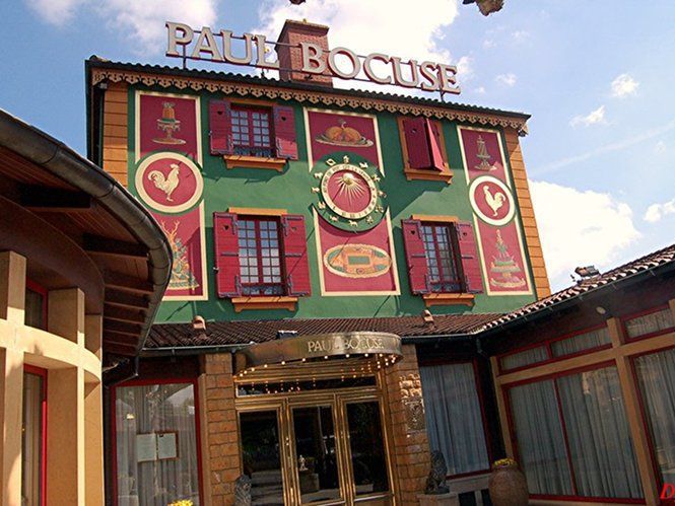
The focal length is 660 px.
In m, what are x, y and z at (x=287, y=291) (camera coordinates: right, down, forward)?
(-0.94, 0.73, 12.52)

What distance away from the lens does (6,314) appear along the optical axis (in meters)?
4.38

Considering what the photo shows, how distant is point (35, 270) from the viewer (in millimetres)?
5000

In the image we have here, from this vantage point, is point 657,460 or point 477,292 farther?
point 477,292

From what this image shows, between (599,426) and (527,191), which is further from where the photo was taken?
(527,191)

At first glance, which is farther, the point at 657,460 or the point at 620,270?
the point at 620,270

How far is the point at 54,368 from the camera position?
5.30 meters

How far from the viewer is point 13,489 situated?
4.14 meters

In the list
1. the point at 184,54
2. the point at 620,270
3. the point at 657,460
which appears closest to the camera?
the point at 657,460

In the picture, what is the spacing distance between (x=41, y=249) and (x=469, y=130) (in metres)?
12.2

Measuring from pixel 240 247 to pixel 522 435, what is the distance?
6.40m

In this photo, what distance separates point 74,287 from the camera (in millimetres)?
5487

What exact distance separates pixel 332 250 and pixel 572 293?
15.7 feet

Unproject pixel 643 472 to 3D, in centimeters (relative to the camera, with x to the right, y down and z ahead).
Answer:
(442, 317, 944)

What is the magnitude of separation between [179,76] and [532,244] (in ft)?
28.0

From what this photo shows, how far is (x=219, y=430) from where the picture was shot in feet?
34.0

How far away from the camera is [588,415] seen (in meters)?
10.6

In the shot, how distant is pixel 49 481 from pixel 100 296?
179 centimetres

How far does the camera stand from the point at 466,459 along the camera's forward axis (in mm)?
12441

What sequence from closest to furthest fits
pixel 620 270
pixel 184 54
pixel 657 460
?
pixel 657 460 < pixel 620 270 < pixel 184 54

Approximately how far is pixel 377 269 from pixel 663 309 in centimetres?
572

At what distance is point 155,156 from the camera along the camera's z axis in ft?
41.0

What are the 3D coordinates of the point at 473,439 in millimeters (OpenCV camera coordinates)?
(2615, 3589, 12602)
